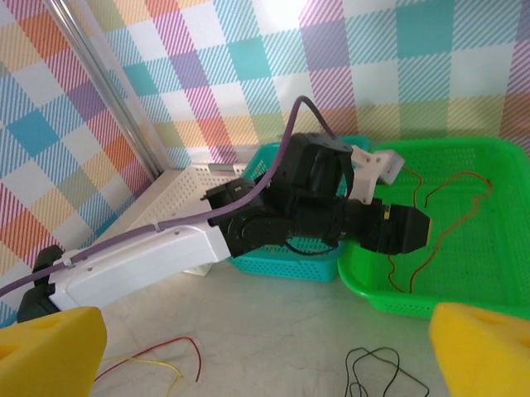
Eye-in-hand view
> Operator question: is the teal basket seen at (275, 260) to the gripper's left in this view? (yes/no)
No.
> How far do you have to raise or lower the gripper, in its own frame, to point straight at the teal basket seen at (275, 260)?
It's 23 cm down.
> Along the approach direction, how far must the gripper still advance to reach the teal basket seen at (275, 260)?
Around 34 cm forward.
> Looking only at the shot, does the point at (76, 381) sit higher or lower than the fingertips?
In the shot, the point at (76, 381) appears lower than the fingertips.
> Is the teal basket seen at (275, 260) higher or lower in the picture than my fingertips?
In the picture, the teal basket seen at (275, 260) appears higher than the fingertips.
